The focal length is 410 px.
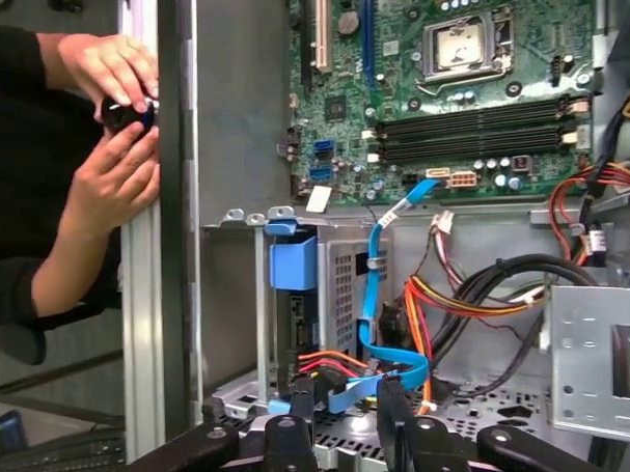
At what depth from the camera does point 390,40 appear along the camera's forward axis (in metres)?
0.35

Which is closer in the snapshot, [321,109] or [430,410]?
[430,410]

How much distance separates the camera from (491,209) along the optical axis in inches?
12.79

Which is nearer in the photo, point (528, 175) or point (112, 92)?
point (528, 175)

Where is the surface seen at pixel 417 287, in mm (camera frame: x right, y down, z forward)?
(73, 37, 294)

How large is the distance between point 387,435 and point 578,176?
226 mm

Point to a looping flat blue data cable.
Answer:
(375,296)

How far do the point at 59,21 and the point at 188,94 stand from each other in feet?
6.40

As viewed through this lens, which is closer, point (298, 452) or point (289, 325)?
point (298, 452)

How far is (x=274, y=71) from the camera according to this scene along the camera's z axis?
38.0 cm

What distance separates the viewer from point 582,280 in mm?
210

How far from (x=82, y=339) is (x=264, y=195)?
1689 mm

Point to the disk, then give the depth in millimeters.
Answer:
(294, 327), 242 millimeters

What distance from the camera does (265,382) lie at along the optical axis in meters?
0.25

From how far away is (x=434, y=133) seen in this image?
0.33 meters

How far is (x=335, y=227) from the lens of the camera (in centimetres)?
26.1

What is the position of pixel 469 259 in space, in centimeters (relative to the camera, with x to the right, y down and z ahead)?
(12.6, 1.9, 33.4)

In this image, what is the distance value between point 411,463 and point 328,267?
6.05 inches

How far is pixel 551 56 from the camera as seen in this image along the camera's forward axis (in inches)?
11.67
